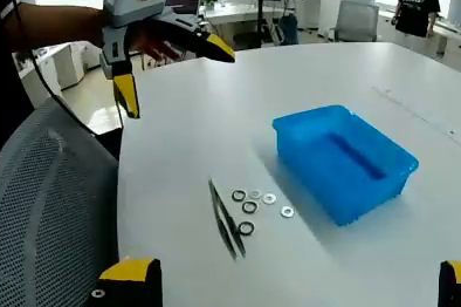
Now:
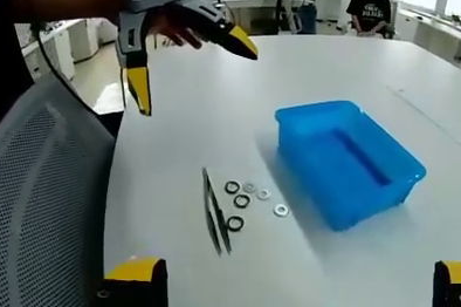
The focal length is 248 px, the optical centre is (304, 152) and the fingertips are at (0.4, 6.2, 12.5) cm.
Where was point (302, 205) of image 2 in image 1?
[306, 206]
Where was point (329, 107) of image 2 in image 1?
[321, 112]
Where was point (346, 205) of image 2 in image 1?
[347, 202]
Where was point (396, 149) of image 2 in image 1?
[388, 145]
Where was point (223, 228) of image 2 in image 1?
[235, 234]
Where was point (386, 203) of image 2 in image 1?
[384, 196]
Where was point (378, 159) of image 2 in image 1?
[372, 156]
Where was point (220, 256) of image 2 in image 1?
[235, 260]
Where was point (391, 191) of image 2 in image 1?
[387, 184]
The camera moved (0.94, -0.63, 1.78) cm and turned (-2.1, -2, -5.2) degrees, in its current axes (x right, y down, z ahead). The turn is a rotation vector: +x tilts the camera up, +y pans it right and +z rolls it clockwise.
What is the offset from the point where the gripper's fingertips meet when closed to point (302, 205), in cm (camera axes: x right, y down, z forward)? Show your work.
Same point in image 1: (306, 206)
Lens distortion: small
Without the rotation = (306, 206) rotated by (2.1, 2, 5.2) degrees = (310, 197)
Parallax in x = 310 − 302 = 8 px, too small to triangulate
Estimated depth ≈ 27.0 cm
Right of the camera = (x − centre x) × depth / focal length = (302 − 304) × 27.0 / 248 = -0.2 cm
Down from the camera = (y − centre y) × depth / focal length = (205 − 152) × 27.0 / 248 = 5.8 cm
From the fingertips = (right, down, depth) − fingertips = (-0.2, 5.8, 27.0) − (0.4, 6.2, 12.5) = (-0.6, -0.4, 14.5) cm
Between the fingers? no
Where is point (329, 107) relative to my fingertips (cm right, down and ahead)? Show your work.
Same point in image 1: (321, 112)
Lens distortion: small
Without the rotation = (321, 112) rotated by (2.1, 2, 5.2) degrees = (334, 105)
Parallax in x = 334 − 329 = 5 px, too small to triangulate
Estimated depth ≈ 34.9 cm
Right of the camera ≈ 3.6 cm
Down from the camera ≈ -6.5 cm
From the fingertips = (right, down, depth) − fingertips = (3.6, -6.5, 34.9) − (0.4, 6.2, 12.5) = (3.2, -12.7, 22.4) cm
Between the fingers? no
